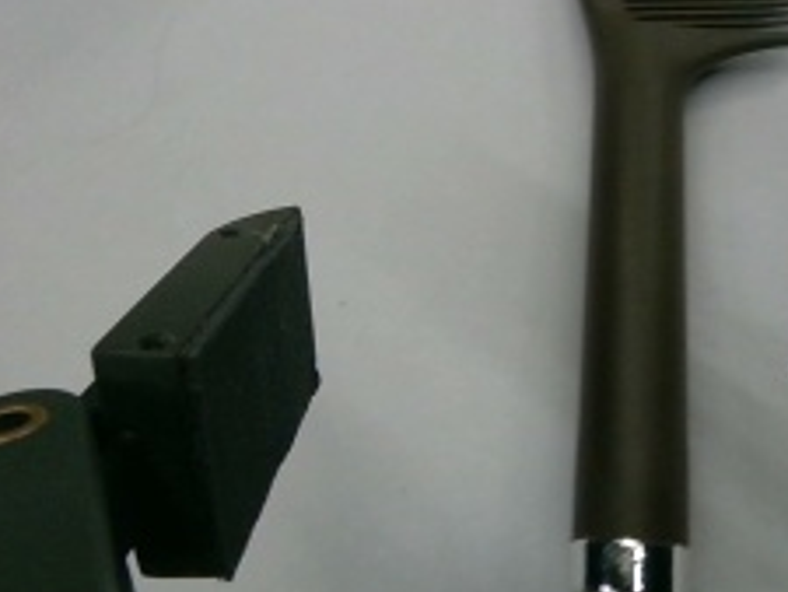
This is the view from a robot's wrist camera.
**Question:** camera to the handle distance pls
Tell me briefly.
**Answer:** Relative to the camera, the handle sits at a depth of 13 centimeters.

